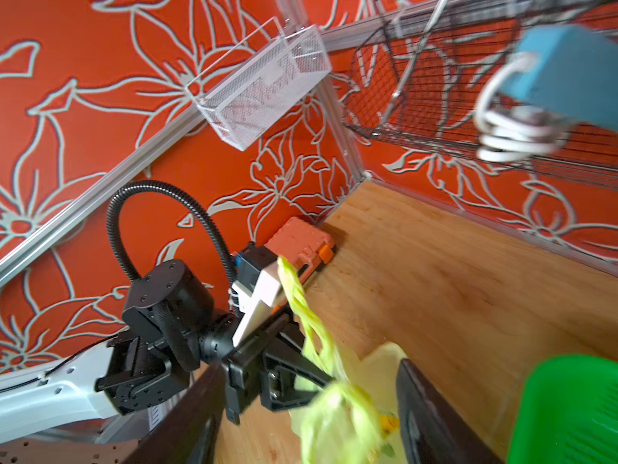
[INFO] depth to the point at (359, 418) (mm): 134
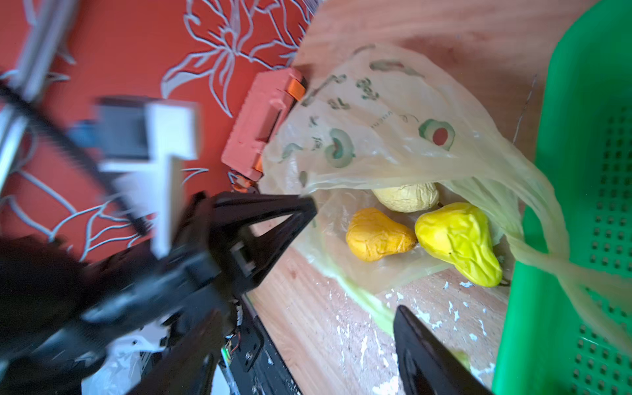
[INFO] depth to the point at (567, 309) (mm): 202
